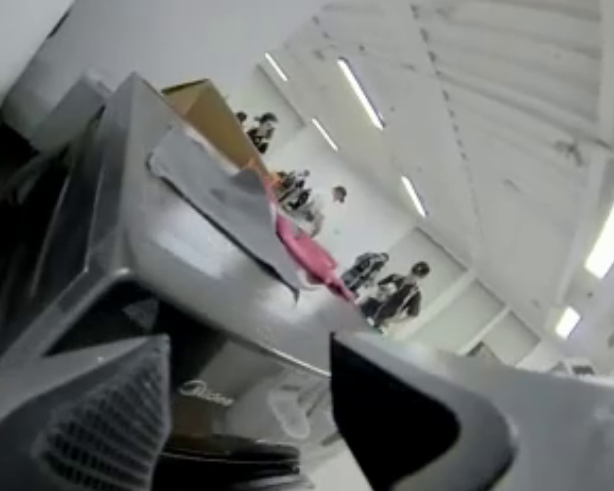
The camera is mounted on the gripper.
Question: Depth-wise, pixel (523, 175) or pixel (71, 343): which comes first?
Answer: Pixel (71, 343)

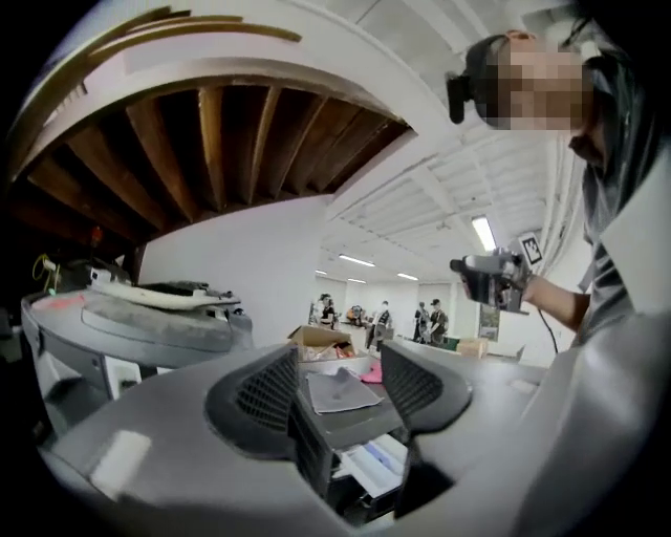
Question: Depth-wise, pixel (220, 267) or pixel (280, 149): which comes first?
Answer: Pixel (280, 149)

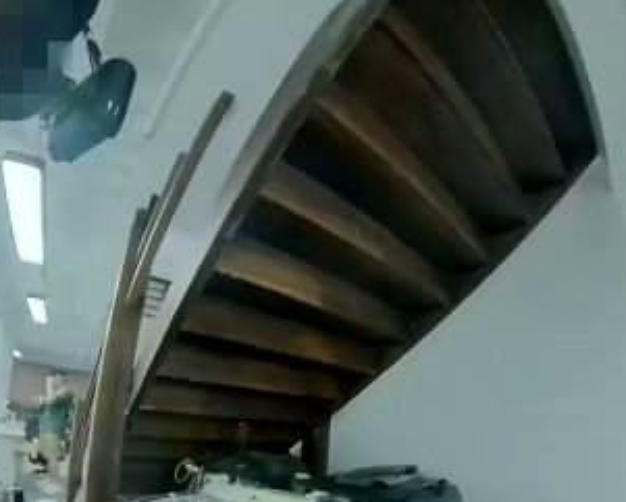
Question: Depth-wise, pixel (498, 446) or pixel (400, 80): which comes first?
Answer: Pixel (400, 80)

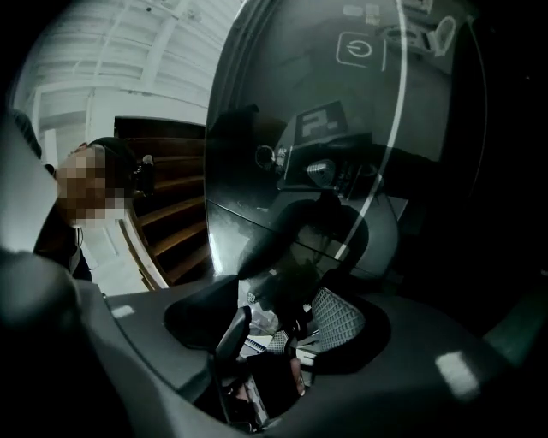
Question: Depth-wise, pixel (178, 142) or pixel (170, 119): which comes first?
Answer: Pixel (170, 119)

